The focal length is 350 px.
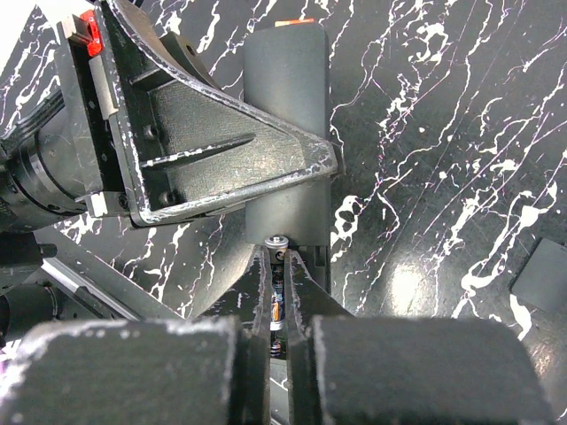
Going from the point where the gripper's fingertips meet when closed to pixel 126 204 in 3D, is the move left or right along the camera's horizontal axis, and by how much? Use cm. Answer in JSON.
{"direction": "left", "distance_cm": 6.6}

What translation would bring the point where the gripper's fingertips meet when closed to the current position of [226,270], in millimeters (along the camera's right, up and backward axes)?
(-63, -39, -224)

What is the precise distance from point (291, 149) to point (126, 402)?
0.119m

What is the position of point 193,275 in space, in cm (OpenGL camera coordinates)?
(-10.3, -6.6, -38.3)

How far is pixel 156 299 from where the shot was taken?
39.2cm

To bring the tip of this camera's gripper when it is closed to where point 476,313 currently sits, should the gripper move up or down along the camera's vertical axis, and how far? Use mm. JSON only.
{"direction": "down", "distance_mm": 68}

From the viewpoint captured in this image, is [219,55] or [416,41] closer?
[416,41]

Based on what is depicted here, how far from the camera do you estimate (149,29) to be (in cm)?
15.6

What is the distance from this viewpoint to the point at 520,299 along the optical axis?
29.8 cm

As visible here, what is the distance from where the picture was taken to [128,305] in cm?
40.6

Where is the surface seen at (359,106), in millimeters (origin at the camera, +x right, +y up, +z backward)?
(74, 112, -354)

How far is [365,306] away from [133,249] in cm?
27.1

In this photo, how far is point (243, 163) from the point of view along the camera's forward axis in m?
0.145

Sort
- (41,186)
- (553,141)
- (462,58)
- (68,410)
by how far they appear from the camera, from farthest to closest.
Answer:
(462,58) → (553,141) → (41,186) → (68,410)

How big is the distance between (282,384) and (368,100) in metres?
0.299

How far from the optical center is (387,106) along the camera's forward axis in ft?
1.135

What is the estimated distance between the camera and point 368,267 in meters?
0.335

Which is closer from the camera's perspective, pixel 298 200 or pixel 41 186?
pixel 298 200

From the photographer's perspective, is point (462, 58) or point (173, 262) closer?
point (462, 58)

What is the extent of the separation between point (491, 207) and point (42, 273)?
0.512m

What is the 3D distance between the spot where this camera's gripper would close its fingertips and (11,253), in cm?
17.9

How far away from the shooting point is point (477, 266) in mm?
310

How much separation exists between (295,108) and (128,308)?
357 millimetres

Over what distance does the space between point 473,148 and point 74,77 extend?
317 millimetres

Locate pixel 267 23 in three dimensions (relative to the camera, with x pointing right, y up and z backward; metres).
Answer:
(-0.022, 0.219, -0.391)

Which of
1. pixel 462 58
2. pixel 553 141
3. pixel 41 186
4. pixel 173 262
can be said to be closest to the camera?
pixel 41 186

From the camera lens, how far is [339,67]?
1.191 feet
